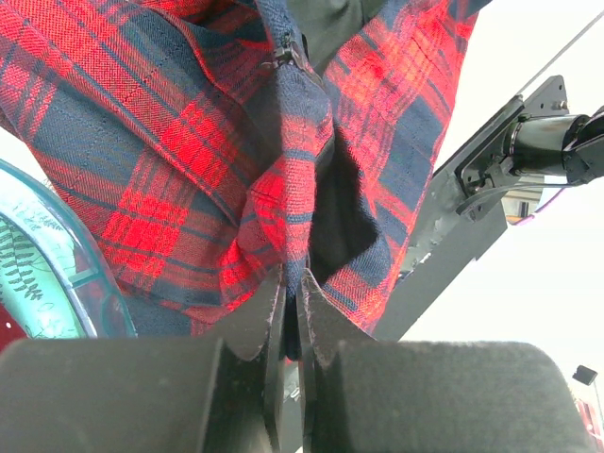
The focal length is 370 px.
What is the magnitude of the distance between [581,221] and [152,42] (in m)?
0.604

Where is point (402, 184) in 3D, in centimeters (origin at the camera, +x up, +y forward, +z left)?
(2.9, 23.8, -6.9)

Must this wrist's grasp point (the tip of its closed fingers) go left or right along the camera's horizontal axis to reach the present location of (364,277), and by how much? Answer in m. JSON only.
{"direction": "right", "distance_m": 0.031}

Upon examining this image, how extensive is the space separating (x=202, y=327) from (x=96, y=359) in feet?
0.672

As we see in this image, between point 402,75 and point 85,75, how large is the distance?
0.181 metres

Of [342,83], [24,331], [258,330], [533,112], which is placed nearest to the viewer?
[258,330]

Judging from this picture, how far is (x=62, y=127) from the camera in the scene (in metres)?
0.185

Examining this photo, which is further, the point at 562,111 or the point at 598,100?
the point at 598,100

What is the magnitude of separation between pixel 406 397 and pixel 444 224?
0.386 metres

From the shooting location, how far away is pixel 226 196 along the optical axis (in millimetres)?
220

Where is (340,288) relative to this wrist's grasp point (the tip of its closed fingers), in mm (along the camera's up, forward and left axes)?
(-6, 4, -20)

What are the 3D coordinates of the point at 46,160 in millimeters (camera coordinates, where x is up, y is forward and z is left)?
(35, 187, 127)

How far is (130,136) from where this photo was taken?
0.647ft

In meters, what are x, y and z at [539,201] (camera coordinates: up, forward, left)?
(0.036, 0.464, -0.310)

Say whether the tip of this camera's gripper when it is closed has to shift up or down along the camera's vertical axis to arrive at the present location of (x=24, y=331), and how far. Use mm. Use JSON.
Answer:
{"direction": "down", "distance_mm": 30}

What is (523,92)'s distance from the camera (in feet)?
1.335

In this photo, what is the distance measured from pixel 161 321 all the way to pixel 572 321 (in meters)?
0.638

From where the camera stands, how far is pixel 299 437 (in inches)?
13.51

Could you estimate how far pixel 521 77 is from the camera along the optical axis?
1.316 feet

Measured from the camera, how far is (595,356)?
2.144 ft

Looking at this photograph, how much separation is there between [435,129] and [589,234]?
0.464m

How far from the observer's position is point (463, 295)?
16.77 inches

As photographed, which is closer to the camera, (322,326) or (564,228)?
(322,326)

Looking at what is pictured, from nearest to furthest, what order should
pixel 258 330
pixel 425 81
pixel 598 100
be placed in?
1. pixel 258 330
2. pixel 425 81
3. pixel 598 100

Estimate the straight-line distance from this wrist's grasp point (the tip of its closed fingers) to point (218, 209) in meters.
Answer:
0.091

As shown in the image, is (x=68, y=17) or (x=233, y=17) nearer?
(x=68, y=17)

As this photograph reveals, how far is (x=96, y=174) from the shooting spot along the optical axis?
0.636 feet
